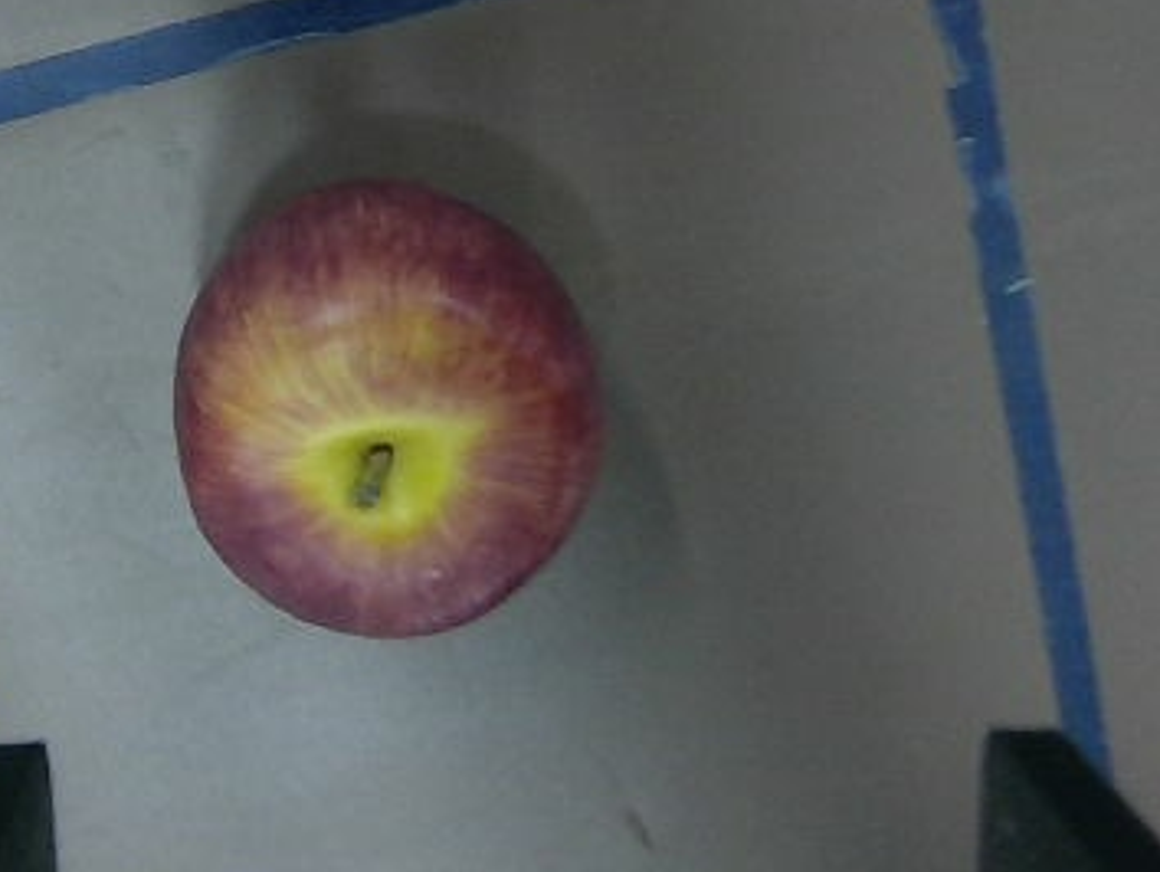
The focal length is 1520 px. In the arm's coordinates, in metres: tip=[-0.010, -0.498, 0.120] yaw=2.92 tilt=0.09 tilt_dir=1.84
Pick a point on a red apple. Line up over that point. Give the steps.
Red apple: at (391, 431)
Where the gripper would land: (444, 469)
Error right in the picture ≈ -0.009 m
Error up in the picture ≈ 0.006 m
Picture right, in the arm's axes = (cos(yaw), sin(yaw)) = (cos(2.92), sin(2.92)) = (-0.976, 0.220)
Picture up, in the arm's axes = (-sin(yaw), cos(yaw)) = (-0.220, -0.976)
Move = error right * picture right + error up * picture up = -0.009 * (-0.976, 0.220) + 0.006 * (-0.220, -0.976) = (0.007, -0.008) m
Goal = tip + move = (-0.010, -0.498) + (0.007, -0.008) = (-0.003, -0.506) m
Distance to move = sqrt(0.007^2 + (-0.008)^2) = 0.011 m
Lined up to begin with (within 0.02 m)? 0.011 < 0.02, so yes
